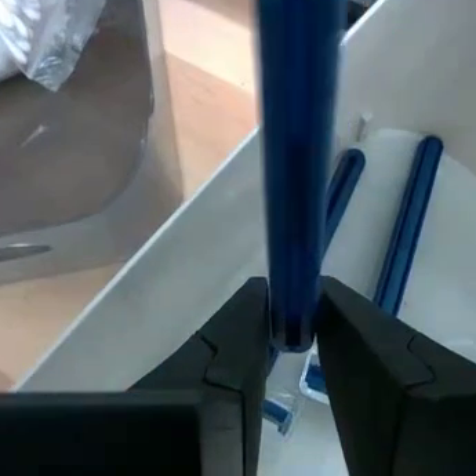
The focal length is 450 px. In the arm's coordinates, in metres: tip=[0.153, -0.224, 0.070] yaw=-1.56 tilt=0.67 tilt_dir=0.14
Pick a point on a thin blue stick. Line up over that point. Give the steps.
Thin blue stick: at (293, 144)
Spot straight below the gripper: (300, 300)
Offset right in the image ≈ -0.001 m
Offset up in the image ≈ 0.016 m
Image right, in the arm's axes = (cos(yaw), sin(yaw)) = (cos(-1.56), sin(-1.56)) = (0.011, -1.000)
Image up, in the arm's axes = (-sin(yaw), cos(yaw)) = (1.000, 0.011)
Move = offset right · image right + offset up · image up = -0.001 · (0.011, -1.000) + 0.016 · (1.000, 0.011) = (0.016, 0.001) m
Goal = tip + move = (0.153, -0.224) + (0.016, 0.001) = (0.169, -0.223) m
Distance to move = √(0.016² + 0.001²) = 0.016 m
Lined up before moving (within 0.02 m)? 0.016 < 0.02, so yes
